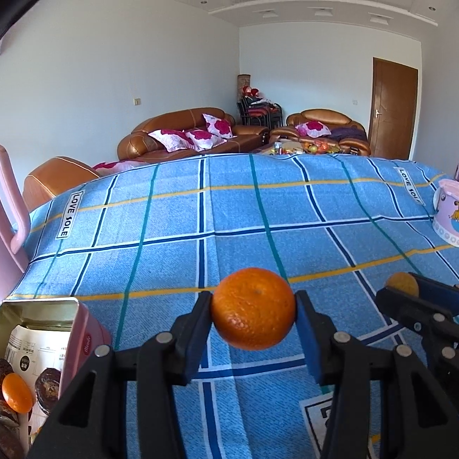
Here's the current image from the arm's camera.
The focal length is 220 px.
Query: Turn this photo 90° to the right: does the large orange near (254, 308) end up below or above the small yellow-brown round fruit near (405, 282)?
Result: above
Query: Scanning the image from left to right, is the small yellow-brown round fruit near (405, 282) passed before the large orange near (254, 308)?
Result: no
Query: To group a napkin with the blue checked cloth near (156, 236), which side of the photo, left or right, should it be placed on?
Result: left
